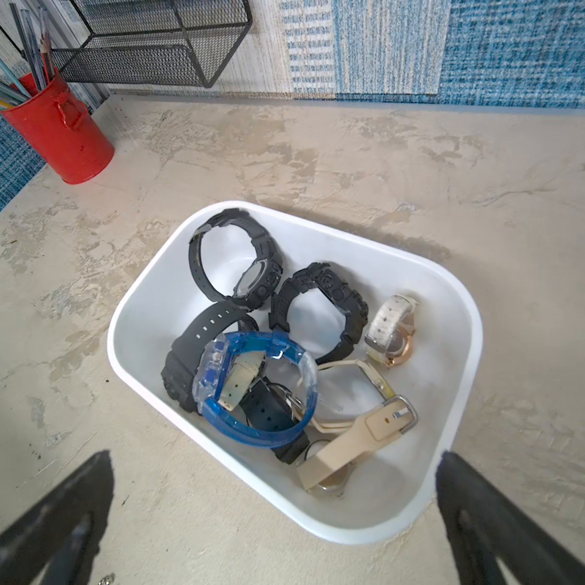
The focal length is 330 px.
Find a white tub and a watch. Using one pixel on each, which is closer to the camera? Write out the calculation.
White tub: at (435, 368), depth: about 24.0 cm
Watch: at (259, 279), depth: about 28.2 cm
Compare the depths: 24.0 < 28.2
Answer: white tub
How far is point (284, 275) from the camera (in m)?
0.319
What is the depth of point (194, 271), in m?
0.270
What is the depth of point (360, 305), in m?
0.244
